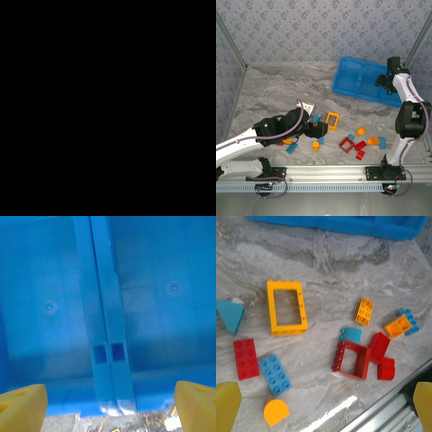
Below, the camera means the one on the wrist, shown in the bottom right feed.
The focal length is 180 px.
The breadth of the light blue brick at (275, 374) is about 0.031 m.
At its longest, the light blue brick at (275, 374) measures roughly 0.064 m.
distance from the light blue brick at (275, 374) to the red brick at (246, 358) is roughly 0.054 m
